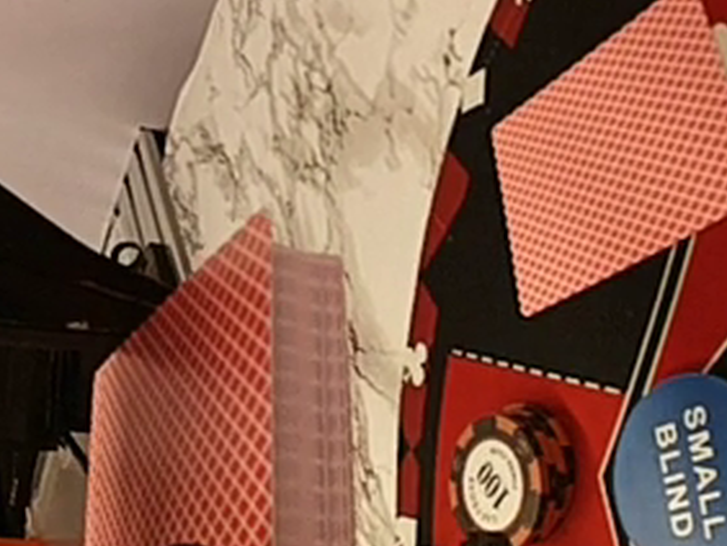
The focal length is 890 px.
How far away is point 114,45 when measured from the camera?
1.992ft

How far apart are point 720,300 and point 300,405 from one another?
0.121 m

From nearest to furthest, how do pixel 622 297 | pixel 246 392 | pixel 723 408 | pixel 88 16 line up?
pixel 246 392 < pixel 723 408 < pixel 622 297 < pixel 88 16

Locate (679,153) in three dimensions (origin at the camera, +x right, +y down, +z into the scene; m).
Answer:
(0.079, -0.028, 0.212)

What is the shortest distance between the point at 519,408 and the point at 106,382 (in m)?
0.119

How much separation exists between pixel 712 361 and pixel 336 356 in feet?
0.367

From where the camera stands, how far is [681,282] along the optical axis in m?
0.211

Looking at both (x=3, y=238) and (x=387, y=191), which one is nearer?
(x=3, y=238)

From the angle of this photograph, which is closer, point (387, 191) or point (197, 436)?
point (197, 436)

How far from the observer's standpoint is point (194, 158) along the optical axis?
539 millimetres

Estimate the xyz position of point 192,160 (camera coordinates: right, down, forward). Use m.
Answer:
(-0.106, -0.068, 0.538)

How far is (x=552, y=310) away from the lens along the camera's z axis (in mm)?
250

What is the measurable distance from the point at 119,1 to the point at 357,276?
0.343 m

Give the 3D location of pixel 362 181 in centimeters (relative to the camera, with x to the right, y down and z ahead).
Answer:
(-0.1, -3.7, 35.4)

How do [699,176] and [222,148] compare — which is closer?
[699,176]

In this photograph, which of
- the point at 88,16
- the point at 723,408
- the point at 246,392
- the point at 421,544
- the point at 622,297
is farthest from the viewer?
the point at 88,16

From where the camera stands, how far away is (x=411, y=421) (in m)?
0.304

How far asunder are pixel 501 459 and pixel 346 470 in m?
0.127

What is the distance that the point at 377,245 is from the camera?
34.0 cm

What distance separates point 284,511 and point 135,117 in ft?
1.920

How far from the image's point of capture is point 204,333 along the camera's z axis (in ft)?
0.447

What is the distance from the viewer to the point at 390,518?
0.310 m

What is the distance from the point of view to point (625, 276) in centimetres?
22.7
